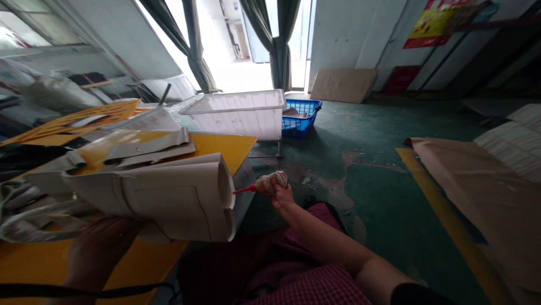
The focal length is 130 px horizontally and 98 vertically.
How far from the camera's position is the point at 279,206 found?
1.191ft

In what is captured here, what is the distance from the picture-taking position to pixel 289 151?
5.010 feet

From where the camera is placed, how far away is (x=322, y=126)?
1.996 meters

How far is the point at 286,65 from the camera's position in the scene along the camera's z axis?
2.749 meters

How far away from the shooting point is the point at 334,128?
75.99 inches

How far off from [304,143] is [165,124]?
5.238 feet

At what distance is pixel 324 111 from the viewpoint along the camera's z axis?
93.20 inches

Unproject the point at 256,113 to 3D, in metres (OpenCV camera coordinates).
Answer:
(-0.115, -0.358, 0.905)

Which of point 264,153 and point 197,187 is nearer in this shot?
point 197,187

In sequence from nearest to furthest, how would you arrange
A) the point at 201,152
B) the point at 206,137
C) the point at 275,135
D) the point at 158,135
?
the point at 201,152, the point at 206,137, the point at 158,135, the point at 275,135

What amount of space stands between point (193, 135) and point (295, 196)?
2.974 ft

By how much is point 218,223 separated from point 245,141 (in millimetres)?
450

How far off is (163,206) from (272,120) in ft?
2.798

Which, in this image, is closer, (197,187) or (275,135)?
(197,187)

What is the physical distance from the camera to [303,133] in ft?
5.253

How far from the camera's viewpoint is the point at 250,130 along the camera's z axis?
1.028 metres

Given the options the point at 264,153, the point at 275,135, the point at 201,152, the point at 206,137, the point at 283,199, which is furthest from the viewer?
the point at 264,153

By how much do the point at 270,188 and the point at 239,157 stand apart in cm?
24.5

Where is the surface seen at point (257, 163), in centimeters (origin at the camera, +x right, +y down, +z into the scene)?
(-16.5, 12.8, 138.2)

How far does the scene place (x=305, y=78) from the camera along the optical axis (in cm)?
313.1

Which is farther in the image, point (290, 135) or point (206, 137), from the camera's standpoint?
point (290, 135)

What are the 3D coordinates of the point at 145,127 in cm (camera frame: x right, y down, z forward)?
(-127.7, -35.1, 134.5)

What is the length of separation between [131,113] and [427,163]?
2.935m
